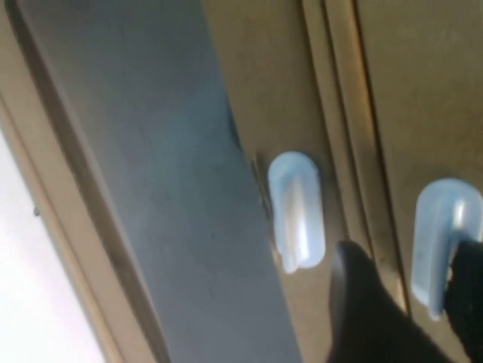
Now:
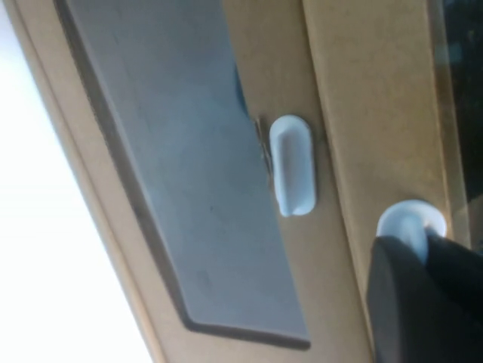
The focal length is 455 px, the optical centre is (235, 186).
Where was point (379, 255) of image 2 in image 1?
on the gripper
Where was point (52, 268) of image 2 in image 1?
out of view
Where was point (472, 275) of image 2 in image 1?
on the gripper
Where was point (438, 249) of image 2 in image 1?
on the gripper
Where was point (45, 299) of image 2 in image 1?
out of view
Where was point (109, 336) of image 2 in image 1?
out of view
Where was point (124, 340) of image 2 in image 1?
out of view
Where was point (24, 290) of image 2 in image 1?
out of view
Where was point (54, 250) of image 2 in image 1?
out of view
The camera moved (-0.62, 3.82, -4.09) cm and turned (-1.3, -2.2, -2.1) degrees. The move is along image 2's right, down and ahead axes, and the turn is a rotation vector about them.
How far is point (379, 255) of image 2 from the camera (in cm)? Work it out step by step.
In image 1: it moves with the camera, so can't triangulate
Estimated depth ~ 10.7 cm
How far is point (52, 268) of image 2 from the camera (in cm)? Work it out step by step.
In image 1: out of view, so can't triangulate
Estimated depth ~ 22.4 cm
